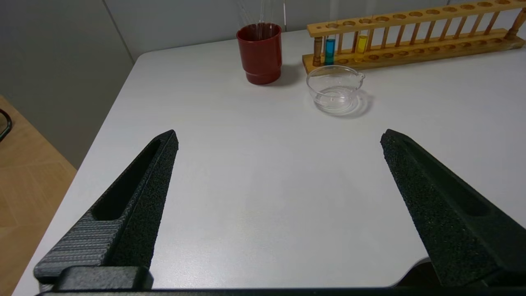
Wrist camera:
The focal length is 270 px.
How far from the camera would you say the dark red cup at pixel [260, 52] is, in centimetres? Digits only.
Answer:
45.8
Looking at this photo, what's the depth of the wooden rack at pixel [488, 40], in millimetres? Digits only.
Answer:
494
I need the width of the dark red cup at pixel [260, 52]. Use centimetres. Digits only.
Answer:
7.4
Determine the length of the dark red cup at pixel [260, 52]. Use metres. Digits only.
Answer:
0.111
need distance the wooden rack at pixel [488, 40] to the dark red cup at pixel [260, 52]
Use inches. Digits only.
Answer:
17.0
